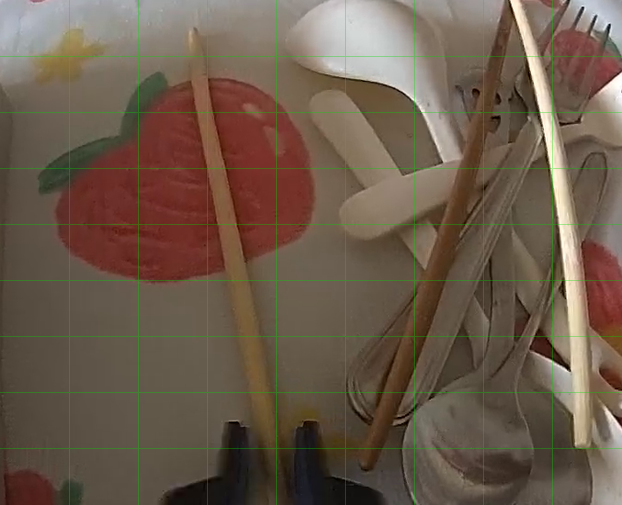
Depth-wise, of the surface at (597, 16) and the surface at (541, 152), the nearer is the surface at (541, 152).
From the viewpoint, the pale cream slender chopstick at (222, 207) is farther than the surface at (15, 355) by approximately 23 mm.
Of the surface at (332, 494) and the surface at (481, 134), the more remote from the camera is the surface at (481, 134).
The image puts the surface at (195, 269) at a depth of 150 mm.
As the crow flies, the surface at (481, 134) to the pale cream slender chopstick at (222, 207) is 79 mm.
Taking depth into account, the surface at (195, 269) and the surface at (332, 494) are 77 mm apart.
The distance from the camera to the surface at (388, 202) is 149 mm.
